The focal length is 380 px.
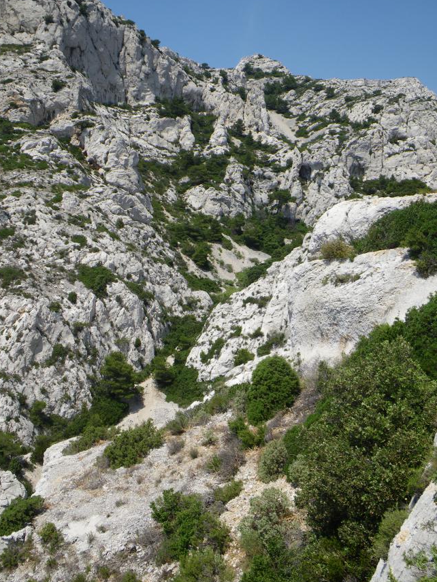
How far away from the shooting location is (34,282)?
97.0ft

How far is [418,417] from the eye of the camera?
8.32 meters

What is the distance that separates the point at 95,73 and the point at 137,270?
144 ft

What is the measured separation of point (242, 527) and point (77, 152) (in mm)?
46388

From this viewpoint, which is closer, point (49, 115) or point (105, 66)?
point (49, 115)

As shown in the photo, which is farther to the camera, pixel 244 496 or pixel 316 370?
pixel 316 370

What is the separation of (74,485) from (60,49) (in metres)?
60.8

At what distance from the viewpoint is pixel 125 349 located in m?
30.9

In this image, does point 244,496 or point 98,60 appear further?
point 98,60

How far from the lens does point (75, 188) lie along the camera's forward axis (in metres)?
40.4

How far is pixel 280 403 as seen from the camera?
15.8 meters

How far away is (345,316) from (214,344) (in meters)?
14.4

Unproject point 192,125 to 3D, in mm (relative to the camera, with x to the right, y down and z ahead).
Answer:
(-4697, -29876, 68730)

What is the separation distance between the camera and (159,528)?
11.8 metres

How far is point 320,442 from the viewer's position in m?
9.61

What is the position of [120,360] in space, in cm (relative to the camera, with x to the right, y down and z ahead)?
(-738, 529, 2863)

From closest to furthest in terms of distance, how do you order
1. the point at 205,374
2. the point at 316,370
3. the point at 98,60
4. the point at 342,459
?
the point at 342,459, the point at 316,370, the point at 205,374, the point at 98,60

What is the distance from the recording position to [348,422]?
924 cm

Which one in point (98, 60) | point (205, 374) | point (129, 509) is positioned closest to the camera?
point (129, 509)

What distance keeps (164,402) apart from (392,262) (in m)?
18.9

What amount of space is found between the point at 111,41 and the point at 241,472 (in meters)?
72.9

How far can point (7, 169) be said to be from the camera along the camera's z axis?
37684 millimetres

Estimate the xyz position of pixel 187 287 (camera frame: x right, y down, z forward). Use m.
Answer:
(-3.30, -0.31, 40.48)
